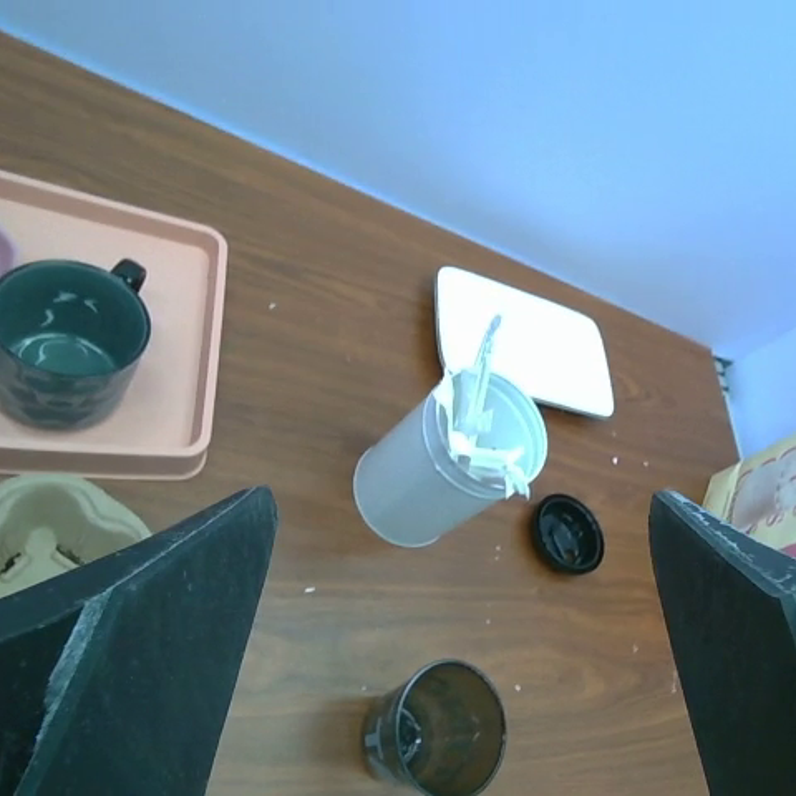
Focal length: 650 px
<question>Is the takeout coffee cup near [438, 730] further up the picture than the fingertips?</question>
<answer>no</answer>
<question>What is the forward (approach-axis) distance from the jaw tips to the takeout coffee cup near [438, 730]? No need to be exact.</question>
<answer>~64 mm</answer>
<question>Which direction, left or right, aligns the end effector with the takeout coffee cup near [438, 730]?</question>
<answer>left</answer>
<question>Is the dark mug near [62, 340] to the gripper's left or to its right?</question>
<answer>left</answer>
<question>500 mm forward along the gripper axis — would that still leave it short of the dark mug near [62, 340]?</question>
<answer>no</answer>
